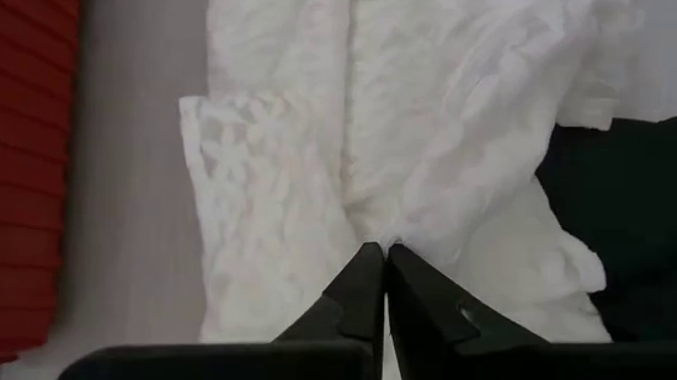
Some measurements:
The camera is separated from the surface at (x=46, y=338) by 333 millimeters.
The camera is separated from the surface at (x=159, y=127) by 372 millimeters.
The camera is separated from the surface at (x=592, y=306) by 193 millimeters.
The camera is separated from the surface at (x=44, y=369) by 353 millimeters.
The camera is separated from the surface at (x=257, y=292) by 267 millimeters.
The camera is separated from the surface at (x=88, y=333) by 344 millimeters.
